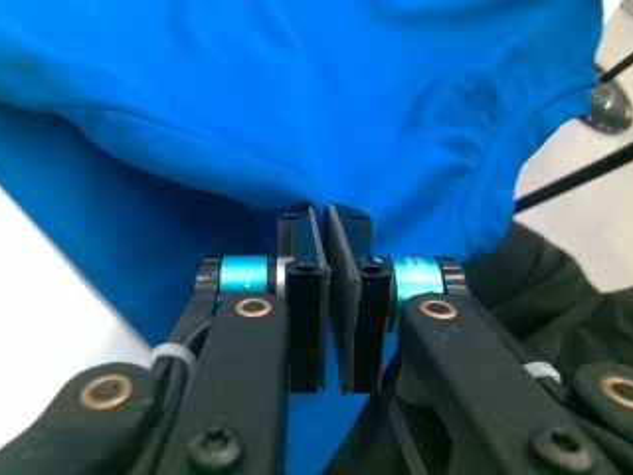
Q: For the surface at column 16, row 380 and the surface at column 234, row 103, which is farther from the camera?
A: The surface at column 234, row 103, it's more distant.
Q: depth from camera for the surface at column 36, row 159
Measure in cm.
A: Its depth is about 14.2 cm.
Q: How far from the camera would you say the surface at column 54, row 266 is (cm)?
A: About 13.5 cm.
